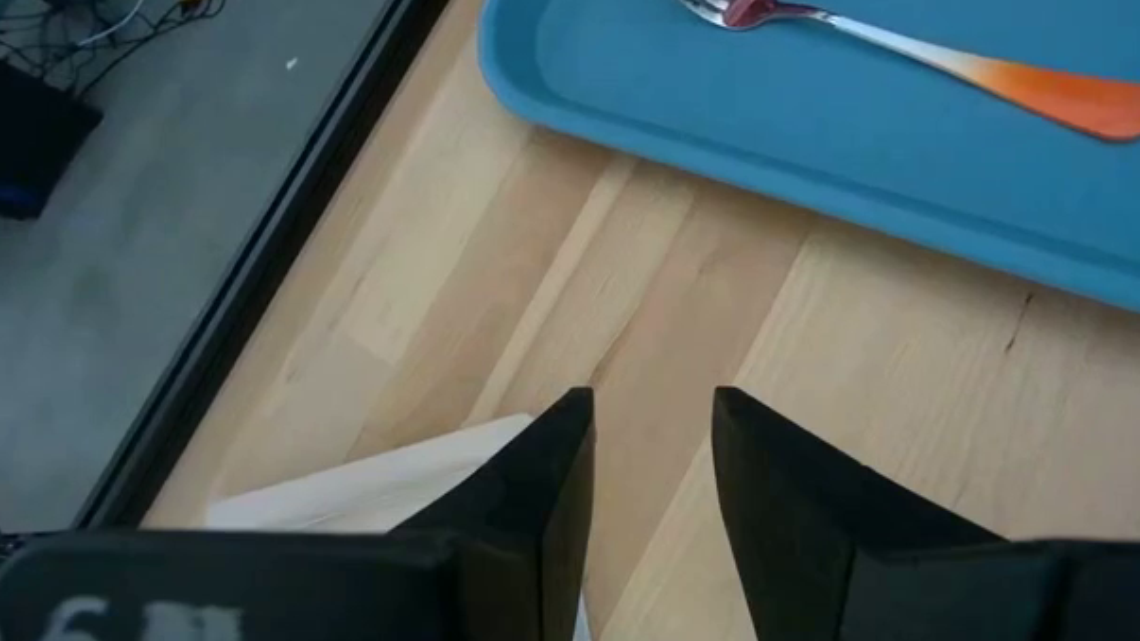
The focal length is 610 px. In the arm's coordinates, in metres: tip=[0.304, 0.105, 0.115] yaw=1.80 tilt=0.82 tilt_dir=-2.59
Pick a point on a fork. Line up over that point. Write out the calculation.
Fork: pixel (1110, 108)
Spot straight below the gripper: (734, 497)
Error right in the image ≈ 0.138 m
Error up in the image ≈ 0.118 m
Image right, in the arm's axes = (cos(yaw), sin(yaw)) = (cos(1.80), sin(1.80)) = (-0.227, 0.974)
Image up, in the arm's axes = (-sin(yaw), cos(yaw)) = (-0.974, -0.227)
Move = error right × image right + error up × image up = 0.138 × (-0.227, 0.974) + 0.118 × (-0.974, -0.227) = (-0.146, 0.108) m
Target = tip + move = (0.304, 0.105) + (-0.146, 0.108) = (0.158, 0.213) m
Length of the move = √((-0.146)² + 0.108²) = 0.182 m
Lined up already (within 0.02 m)? 0.182 ≥ 0.02, so no
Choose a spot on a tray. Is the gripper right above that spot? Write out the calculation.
Tray: pixel (779, 108)
Spot straight below the gripper: (734, 497)
Error right in the image ≈ 0.034 m
Error up in the image ≈ 0.152 m
Image right, in the arm's axes = (cos(yaw), sin(yaw)) = (cos(1.80), sin(1.80)) = (-0.227, 0.974)
Image up, in the arm's axes = (-sin(yaw), cos(yaw)) = (-0.974, -0.227)
Move = error right × image right + error up × image up = 0.034 × (-0.227, 0.974) + 0.152 × (-0.974, -0.227) = (-0.156, -0.001) m
Target = tip + move = (0.304, 0.105) + (-0.156, -0.001) = (0.148, 0.104) m
Length of the move = √((-0.156)² + (-0.001)²) = 0.156 m
Lined up (within 0.02 m)? 0.156 ≥ 0.02, so no
